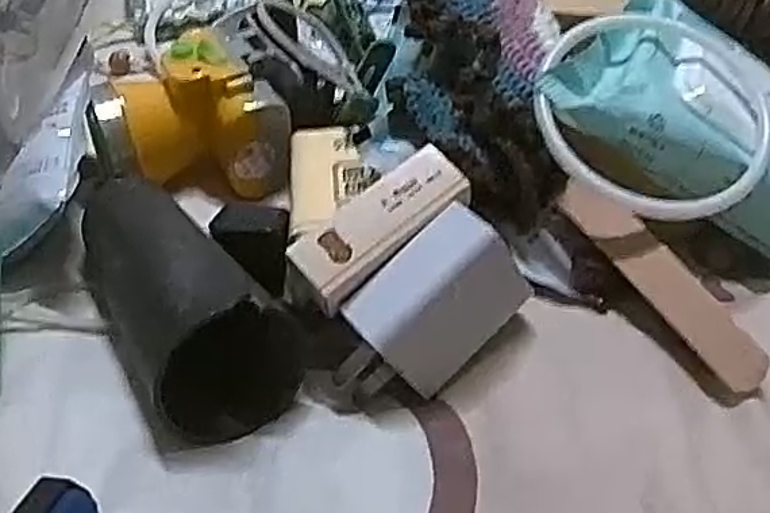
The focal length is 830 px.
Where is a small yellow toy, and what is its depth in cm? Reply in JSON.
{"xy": [151, 126], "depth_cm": 28.8}
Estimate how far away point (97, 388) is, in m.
0.231
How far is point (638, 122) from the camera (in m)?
0.258
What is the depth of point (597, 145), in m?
0.264
